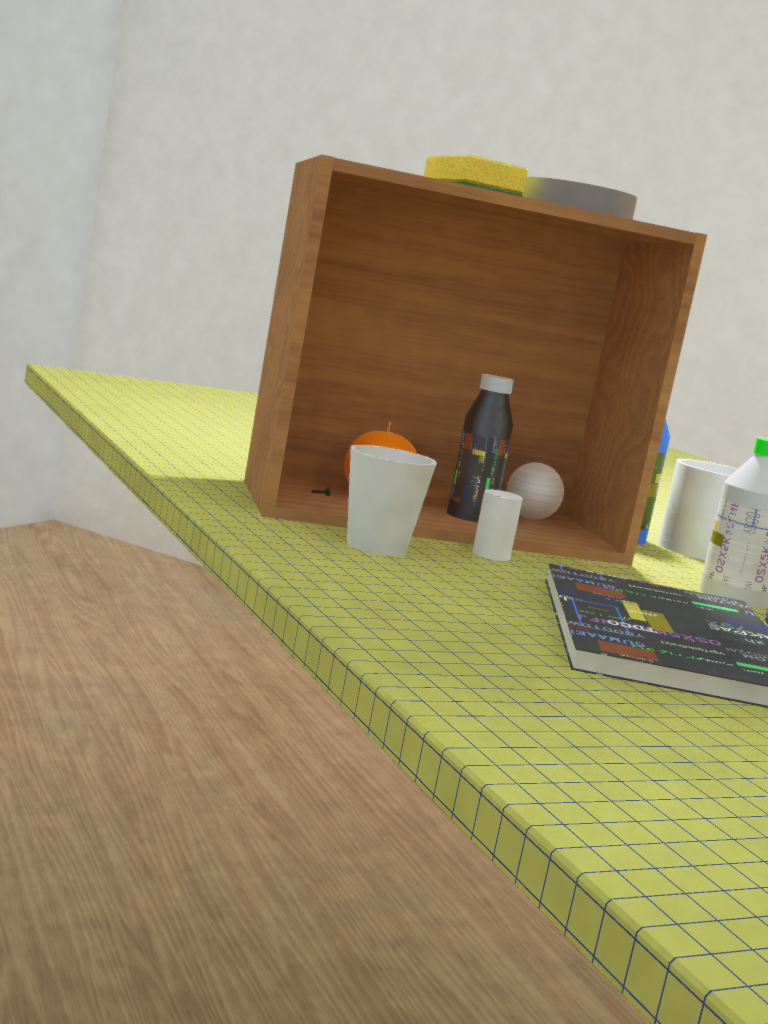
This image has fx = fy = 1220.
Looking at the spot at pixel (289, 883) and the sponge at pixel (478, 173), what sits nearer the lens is the sponge at pixel (478, 173).
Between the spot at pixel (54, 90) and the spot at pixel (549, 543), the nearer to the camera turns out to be the spot at pixel (549, 543).
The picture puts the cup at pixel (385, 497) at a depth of 3.2 ft.
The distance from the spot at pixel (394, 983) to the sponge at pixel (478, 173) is 4.6 ft.
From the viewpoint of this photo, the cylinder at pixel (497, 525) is 3.4 ft away.
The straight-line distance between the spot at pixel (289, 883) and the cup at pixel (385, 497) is 4.7 ft.
